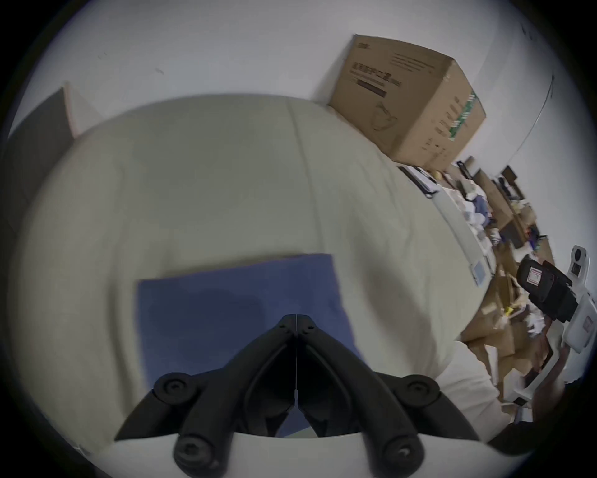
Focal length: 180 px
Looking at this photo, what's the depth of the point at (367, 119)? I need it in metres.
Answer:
0.630
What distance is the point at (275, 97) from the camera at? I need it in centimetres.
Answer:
67.4
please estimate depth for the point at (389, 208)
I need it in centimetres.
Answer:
37.1
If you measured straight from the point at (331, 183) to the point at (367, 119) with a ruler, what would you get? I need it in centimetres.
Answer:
55.1
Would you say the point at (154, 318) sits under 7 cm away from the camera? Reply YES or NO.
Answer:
NO
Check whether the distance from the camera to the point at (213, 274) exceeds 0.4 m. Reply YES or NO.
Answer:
NO
